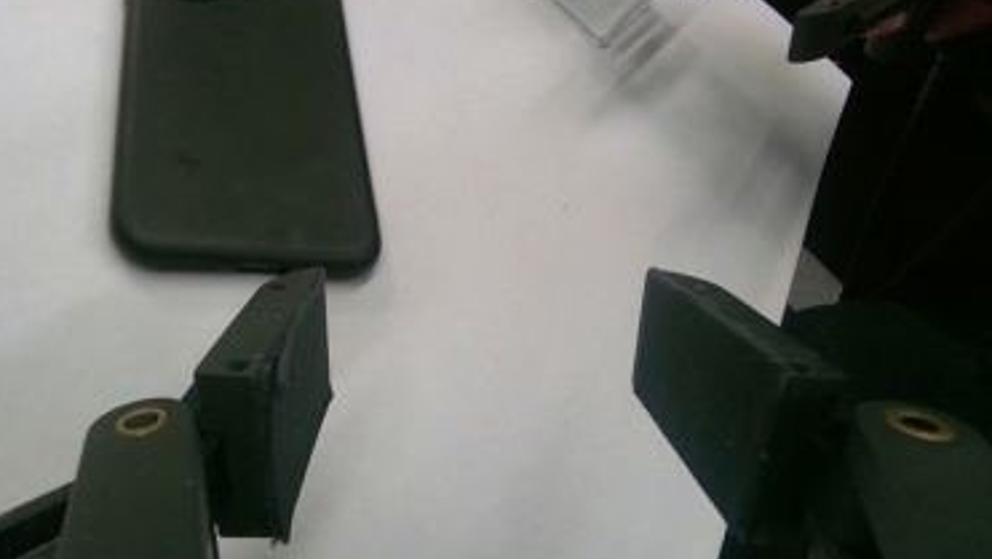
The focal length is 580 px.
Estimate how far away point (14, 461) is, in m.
0.127
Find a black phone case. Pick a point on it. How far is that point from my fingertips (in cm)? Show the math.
Where the fingertips would meet: pixel (474, 343), depth ≈ 11.4 cm
Black phone case: pixel (241, 175), depth ≈ 17.5 cm
Forward = object depth - fingertip depth = 17.5 - 11.4 = 6.1 cm
Right of the fingertips ≈ -6.5 cm
Down from the fingertips ≈ -4.7 cm
Total distance = √(forward² + right² + down²) = √(6.1² + (-6.5)² + (-4.7)²) = 10.1 cm
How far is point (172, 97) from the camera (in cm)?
17.8
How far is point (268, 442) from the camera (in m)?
0.072
